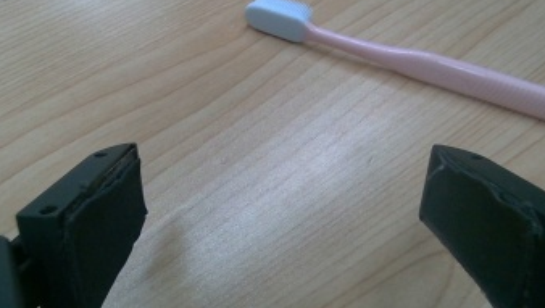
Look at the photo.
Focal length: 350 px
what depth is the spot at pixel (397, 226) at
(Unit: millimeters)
125 millimeters.
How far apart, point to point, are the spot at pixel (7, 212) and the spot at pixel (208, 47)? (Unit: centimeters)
10.2 centimeters.
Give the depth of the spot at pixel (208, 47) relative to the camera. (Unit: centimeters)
15.9 centimeters.
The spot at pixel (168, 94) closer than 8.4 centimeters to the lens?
Nope.
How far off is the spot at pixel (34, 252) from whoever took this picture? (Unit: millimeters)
63 millimeters.
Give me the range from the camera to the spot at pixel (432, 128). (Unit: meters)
0.146 meters.
